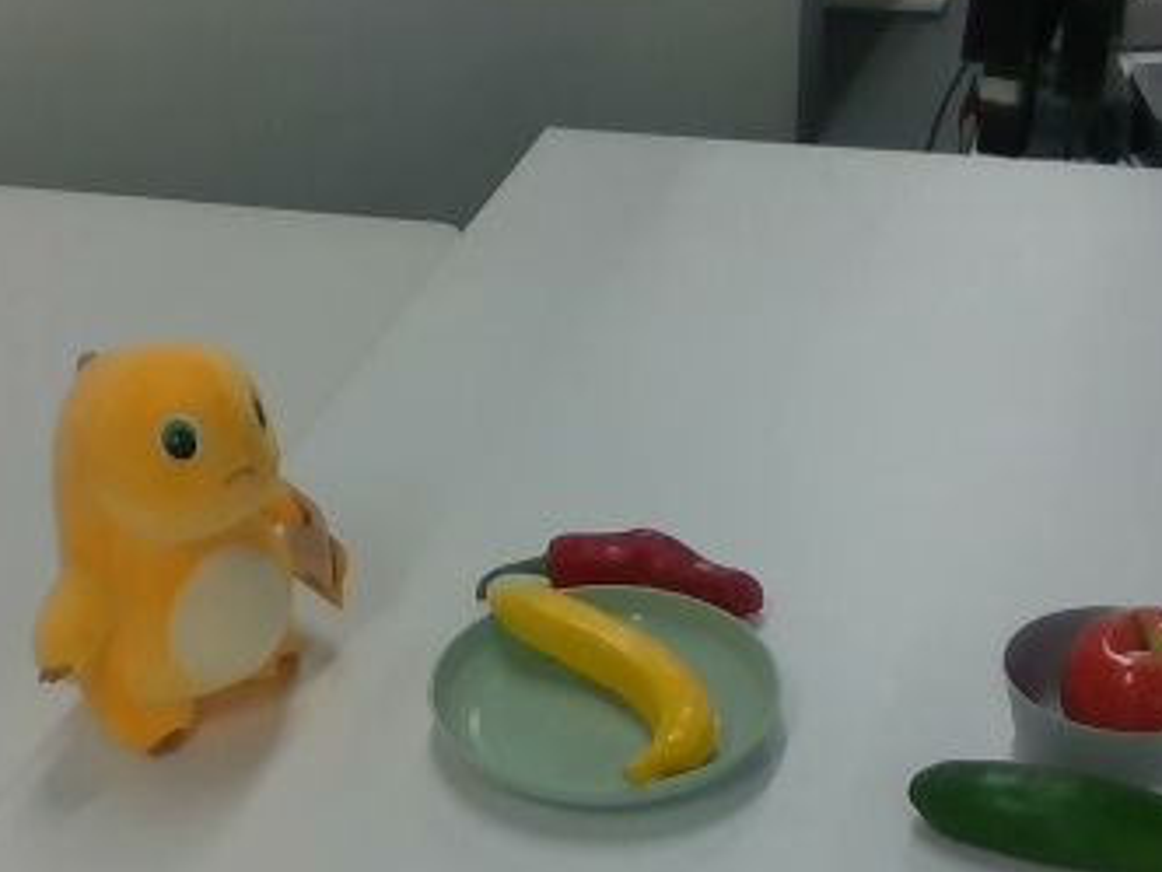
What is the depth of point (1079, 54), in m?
0.994
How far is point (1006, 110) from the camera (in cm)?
92.3
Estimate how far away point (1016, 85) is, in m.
0.915
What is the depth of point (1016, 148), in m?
0.935
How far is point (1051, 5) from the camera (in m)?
0.907
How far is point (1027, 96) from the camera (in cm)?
92.2
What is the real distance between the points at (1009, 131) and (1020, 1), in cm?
6.1
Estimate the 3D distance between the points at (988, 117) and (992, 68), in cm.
3.0
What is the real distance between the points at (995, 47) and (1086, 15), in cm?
11.7
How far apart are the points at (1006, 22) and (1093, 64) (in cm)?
9.3
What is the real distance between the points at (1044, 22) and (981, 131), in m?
0.051
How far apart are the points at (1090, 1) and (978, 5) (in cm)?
12.0
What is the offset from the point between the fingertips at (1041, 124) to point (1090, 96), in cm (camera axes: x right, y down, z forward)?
3.0, -2.0, 2.5
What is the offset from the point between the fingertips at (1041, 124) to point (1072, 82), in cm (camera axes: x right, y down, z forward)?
2.2, -2.7, 2.6
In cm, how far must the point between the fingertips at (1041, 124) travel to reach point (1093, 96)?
4.4
